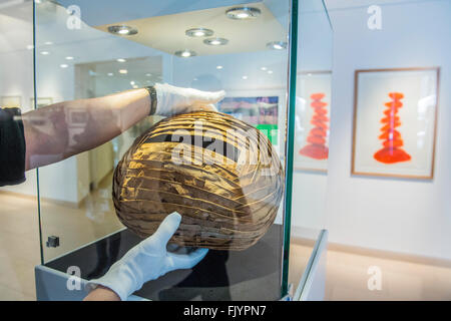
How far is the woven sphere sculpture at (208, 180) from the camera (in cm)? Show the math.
Opposite edges: (113, 180), (283, 180)
Real span ~ 26.1 cm
Apparent span = 283 - 113 = 170 px
Focal length ~ 300 px
Depth = focal length * real span / apparent span = 300 * 26.1 / 170 = 46.1 cm
